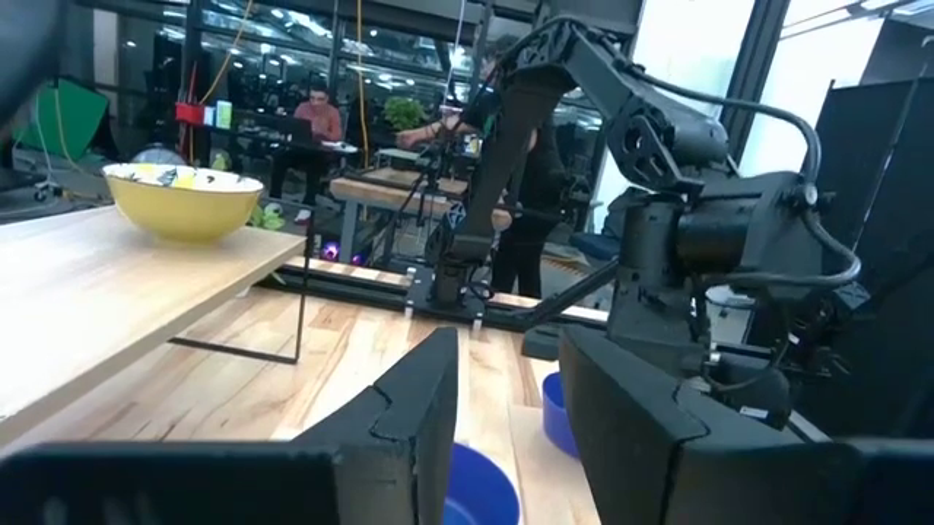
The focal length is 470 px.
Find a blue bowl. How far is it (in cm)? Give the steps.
Location: (549, 420)
Opposite edges: (545, 377), (563, 451)
Apparent span = √((563 - 545)² + (451 - 377)²) = 76 px
Real span ≈ 8.3 cm
Depth = focal length × real span / apparent span = 470 × 8.3 / 76 = 51.3 cm
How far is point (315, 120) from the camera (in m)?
3.595
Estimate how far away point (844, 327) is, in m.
0.756
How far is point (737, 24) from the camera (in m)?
3.761
